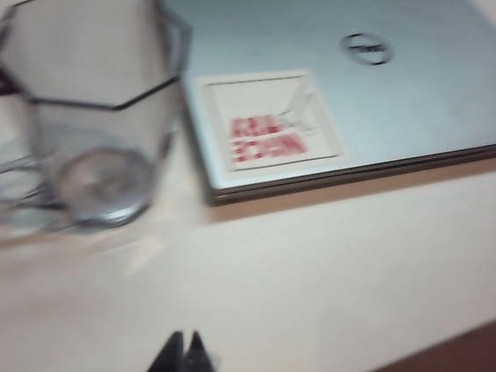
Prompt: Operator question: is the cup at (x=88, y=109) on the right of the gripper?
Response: No.

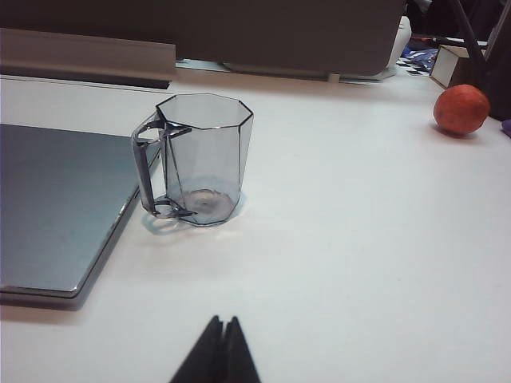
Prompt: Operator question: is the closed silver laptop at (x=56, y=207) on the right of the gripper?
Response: No.

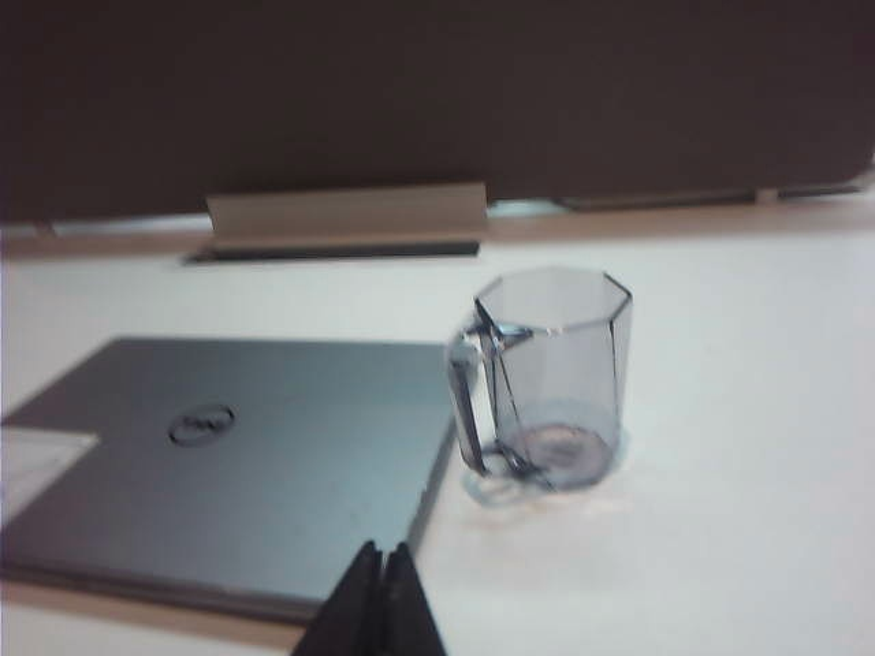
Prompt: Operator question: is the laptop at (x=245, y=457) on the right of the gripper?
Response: No.

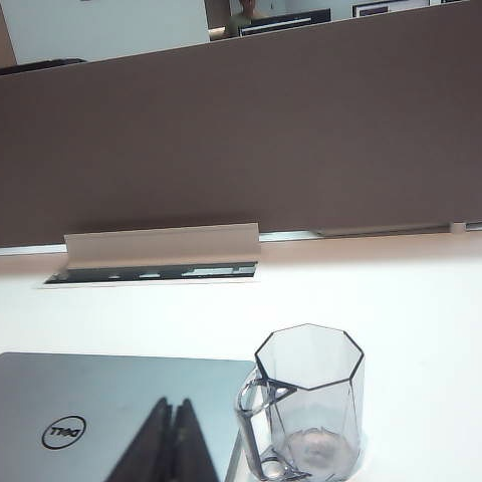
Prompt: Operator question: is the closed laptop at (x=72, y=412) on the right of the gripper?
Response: No.

